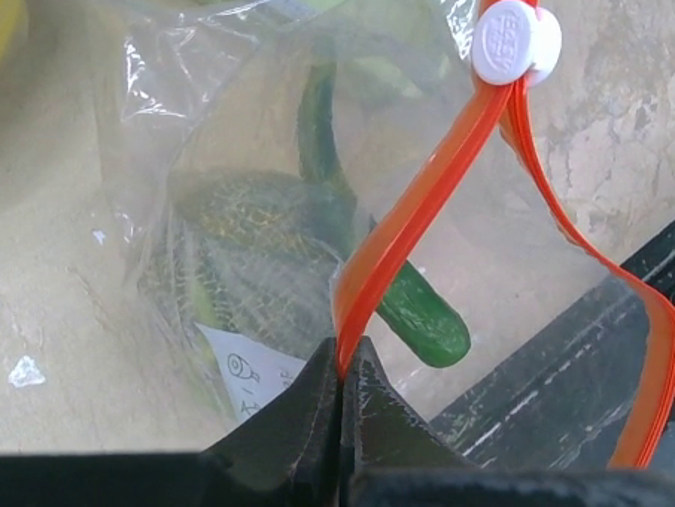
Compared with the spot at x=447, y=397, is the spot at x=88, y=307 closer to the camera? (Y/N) Y
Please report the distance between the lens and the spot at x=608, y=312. 471 millimeters
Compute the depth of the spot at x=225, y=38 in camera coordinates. 353 millimeters
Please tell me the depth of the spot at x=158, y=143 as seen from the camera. 350 millimeters
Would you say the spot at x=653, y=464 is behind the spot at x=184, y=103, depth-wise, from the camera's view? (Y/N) Y
